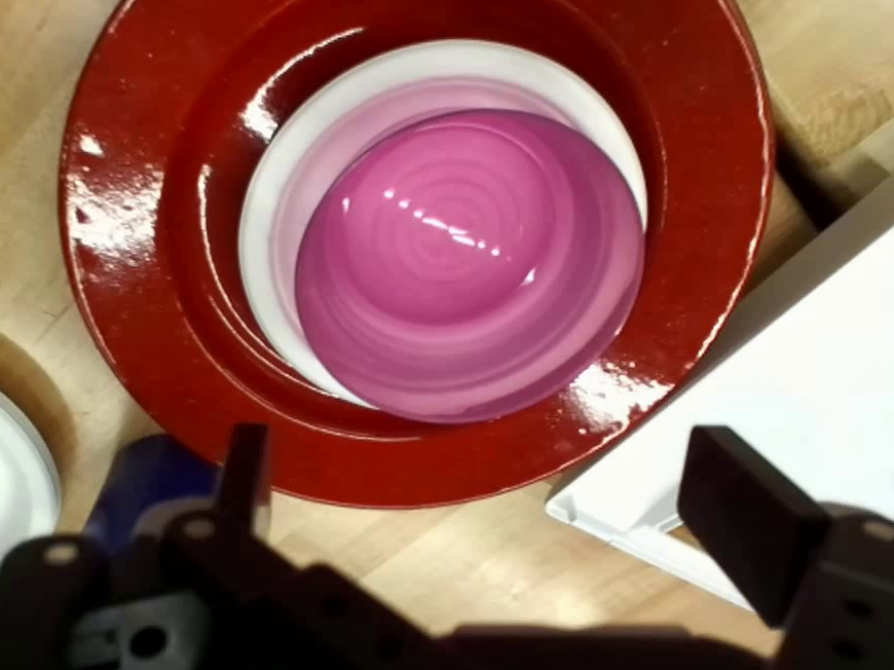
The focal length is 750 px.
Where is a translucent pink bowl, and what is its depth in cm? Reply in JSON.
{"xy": [452, 236], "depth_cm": 29.6}
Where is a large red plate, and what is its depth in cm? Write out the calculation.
Pixel: (123, 225)
Edges: (64, 254), (757, 254)
Span in the image = 757 − 64 = 693 px
Physical span ≈ 25.8 cm
Depth = focal length × physical span / span in the image = 750 × 25.8 / 693 = 27.9 cm
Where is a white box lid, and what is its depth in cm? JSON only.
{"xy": [843, 412], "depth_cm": 34.3}
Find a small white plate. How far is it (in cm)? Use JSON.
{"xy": [269, 221], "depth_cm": 27.5}
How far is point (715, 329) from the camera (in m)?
0.30
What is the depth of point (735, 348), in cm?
30.6
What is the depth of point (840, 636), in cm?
8.5
